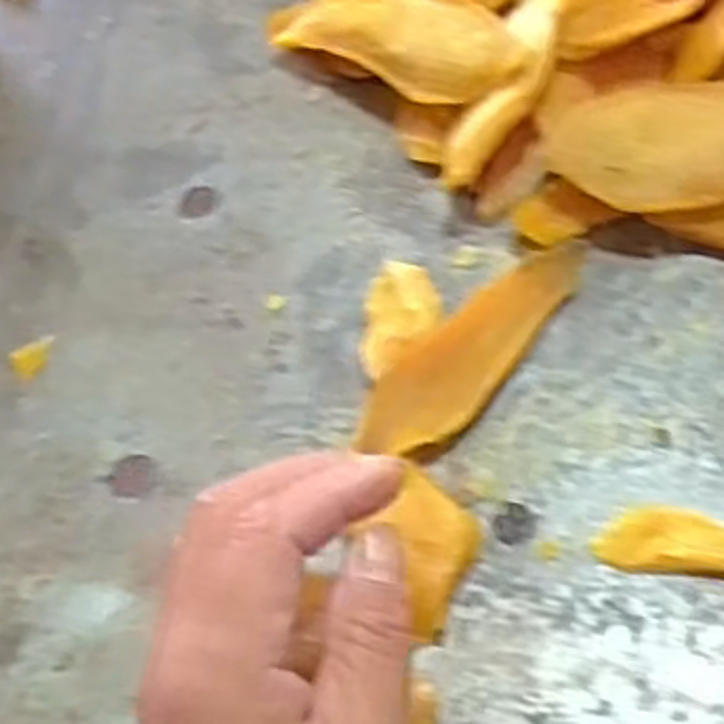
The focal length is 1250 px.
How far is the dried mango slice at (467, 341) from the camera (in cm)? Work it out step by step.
Opposite edges: (563, 247), (383, 456)
Physical span ≈ 9.5 cm
Span in the image = √((563 - 383)² + (456 - 247)²) = 276 px
Distance = focal length × physical span / span in the image = 1250 × 9.5 / 276 = 43.0 cm
